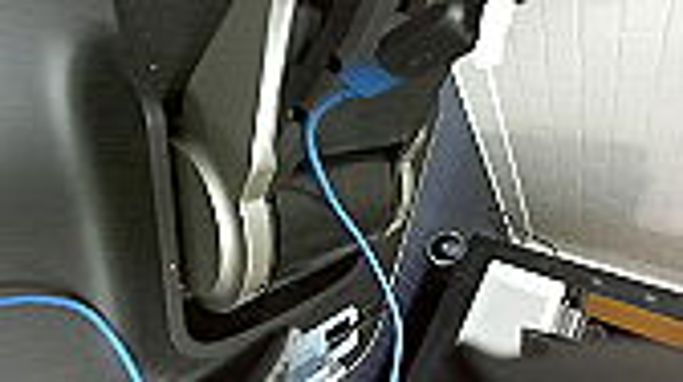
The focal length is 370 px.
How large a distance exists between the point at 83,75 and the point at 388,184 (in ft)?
0.69

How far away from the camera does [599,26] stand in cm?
84.9

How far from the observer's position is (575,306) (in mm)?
1069

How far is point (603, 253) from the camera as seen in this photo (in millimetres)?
1882

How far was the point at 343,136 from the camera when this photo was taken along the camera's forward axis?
0.22 metres

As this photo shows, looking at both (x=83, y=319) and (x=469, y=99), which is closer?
(x=83, y=319)

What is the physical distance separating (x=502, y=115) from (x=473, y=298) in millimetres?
654

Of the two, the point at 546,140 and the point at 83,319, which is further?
the point at 546,140

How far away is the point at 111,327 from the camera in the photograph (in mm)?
233

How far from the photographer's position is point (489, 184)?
170.8cm

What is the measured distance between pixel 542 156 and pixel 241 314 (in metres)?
1.43

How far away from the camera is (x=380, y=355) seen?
1248mm

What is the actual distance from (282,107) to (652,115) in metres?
1.23

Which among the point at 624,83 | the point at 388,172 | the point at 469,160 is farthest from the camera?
the point at 469,160

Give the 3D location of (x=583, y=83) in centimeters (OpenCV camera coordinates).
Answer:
(68.9, -32.9, 101.4)

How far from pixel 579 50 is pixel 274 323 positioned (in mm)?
1044

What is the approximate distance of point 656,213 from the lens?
1.36 metres

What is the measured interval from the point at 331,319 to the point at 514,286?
0.90m

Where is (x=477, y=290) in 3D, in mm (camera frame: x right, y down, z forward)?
(440, 282, 1139)

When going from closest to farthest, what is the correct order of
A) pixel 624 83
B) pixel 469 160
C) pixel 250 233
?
pixel 250 233 → pixel 624 83 → pixel 469 160

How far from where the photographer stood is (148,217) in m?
0.22

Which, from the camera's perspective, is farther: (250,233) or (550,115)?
(550,115)

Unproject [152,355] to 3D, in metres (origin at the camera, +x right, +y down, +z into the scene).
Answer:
(-0.128, 0.108, 0.252)
